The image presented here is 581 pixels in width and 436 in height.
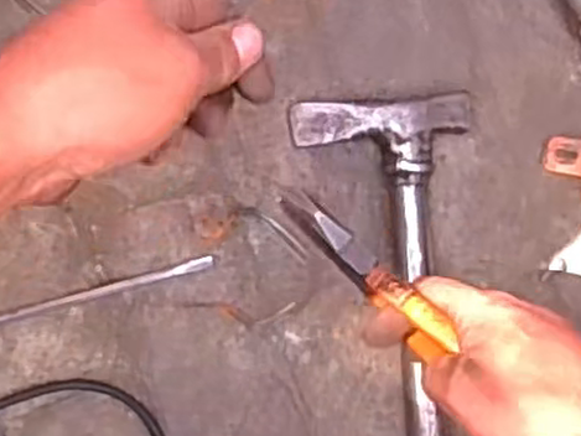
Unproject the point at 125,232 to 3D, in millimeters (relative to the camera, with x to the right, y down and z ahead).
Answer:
(-111, 10, 568)

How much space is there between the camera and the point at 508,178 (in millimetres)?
633

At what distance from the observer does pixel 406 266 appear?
0.59 metres

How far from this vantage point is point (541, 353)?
38.4cm

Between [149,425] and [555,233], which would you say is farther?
[555,233]

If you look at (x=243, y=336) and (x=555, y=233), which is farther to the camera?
(x=555, y=233)

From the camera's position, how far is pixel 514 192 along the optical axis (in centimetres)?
63.5

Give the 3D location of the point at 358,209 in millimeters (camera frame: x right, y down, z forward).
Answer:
(47, -5, 608)

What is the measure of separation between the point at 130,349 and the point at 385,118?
0.23 meters

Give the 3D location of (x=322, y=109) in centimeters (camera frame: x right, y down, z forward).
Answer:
(2.1, -7.3, 58.4)

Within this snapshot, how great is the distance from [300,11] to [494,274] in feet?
0.76

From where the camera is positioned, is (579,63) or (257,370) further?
(579,63)

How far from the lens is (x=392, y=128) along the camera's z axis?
0.58m

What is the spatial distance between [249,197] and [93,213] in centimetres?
10.7

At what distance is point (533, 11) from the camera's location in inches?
25.16

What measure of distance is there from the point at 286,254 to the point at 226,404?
4.37 inches

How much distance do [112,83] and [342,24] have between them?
32.6 cm

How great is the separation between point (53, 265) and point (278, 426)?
0.620 feet

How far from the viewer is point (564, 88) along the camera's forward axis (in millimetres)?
640

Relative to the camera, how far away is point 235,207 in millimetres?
587

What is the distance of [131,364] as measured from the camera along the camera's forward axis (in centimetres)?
56.7
